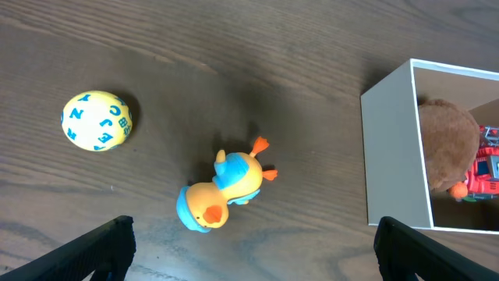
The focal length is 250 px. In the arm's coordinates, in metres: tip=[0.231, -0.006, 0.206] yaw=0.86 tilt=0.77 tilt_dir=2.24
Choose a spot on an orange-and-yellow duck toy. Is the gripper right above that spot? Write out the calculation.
Orange-and-yellow duck toy: at (205, 198)
Going straight down, the gripper lands at: (220, 222)
Error right in the picture ≈ -0.016 m
Error up in the picture ≈ 0.023 m
Picture right, in the arm's axes = (cos(yaw), sin(yaw)) = (cos(0.86), sin(0.86)) = (0.652, 0.758)
Picture up, in the arm's axes = (-sin(yaw), cos(yaw)) = (-0.758, 0.652)
Move = error right × picture right + error up × picture up = -0.016 × (0.652, 0.758) + 0.023 × (-0.758, 0.652) = (-0.028, 0.003) m
Target = tip + move = (0.231, -0.006) + (-0.028, 0.003) = (0.203, -0.003) m
Length of the move = √((-0.028)² + 0.003²) = 0.028 m
Lined up (within 0.02 m)? 0.028 ≥ 0.02, so no
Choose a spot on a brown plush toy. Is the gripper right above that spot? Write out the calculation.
Brown plush toy: at (447, 123)
Going straight down, the gripper lands at: (220, 222)
Error right in the picture ≈ 0.258 m
Error up in the picture ≈ 0.111 m
Picture right, in the arm's axes = (cos(yaw), sin(yaw)) = (cos(0.86), sin(0.86)) = (0.652, 0.758)
Picture up, in the arm's axes = (-sin(yaw), cos(yaw)) = (-0.758, 0.652)
Move = error right × picture right + error up × picture up = 0.258 × (0.652, 0.758) + 0.111 × (-0.758, 0.652) = (0.084, 0.268) m
Target = tip + move = (0.231, -0.006) + (0.084, 0.268) = (0.315, 0.262) m
Length of the move = √(0.084² + 0.268²) = 0.281 m
Lined up (within 0.02 m)? 0.281 ≥ 0.02, so no
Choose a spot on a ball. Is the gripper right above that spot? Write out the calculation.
Ball: at (96, 115)
Going straight down, the gripper lands at: (220, 222)
Error right in the picture ≈ -0.127 m
Error up in the picture ≈ 0.099 m
Picture right, in the arm's axes = (cos(yaw), sin(yaw)) = (cos(0.86), sin(0.86)) = (0.652, 0.758)
Picture up, in the arm's axes = (-sin(yaw), cos(yaw)) = (-0.758, 0.652)
Move = error right × picture right + error up × picture up = -0.127 × (0.652, 0.758) + 0.099 × (-0.758, 0.652) = (-0.158, -0.032) m
Target = tip + move = (0.231, -0.006) + (-0.158, -0.032) = (0.073, -0.038) m
Length of the move = √((-0.158)² + (-0.032)²) = 0.161 m
Lined up (within 0.02 m)? 0.161 ≥ 0.02, so no
